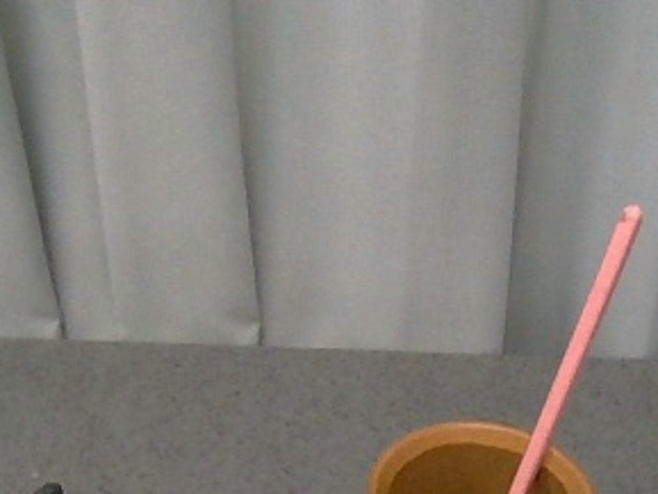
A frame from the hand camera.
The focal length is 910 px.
[request] camera to point (618, 42) distance pls
[reply] 54.8cm
[request] Find the distance between point (60, 110) and point (638, 326).
[reply] 41.0cm
[request] What distance separates point (527, 199) from point (333, 3)?
[reply] 18.5cm
[request] How far is point (103, 14) from where the picture was taken?
[reply] 51.4cm
[request] Give me the direct distance from point (103, 14) to point (48, 233).
[reply] 17.6cm
[request] what depth is point (333, 3) at
[reply] 53.4cm
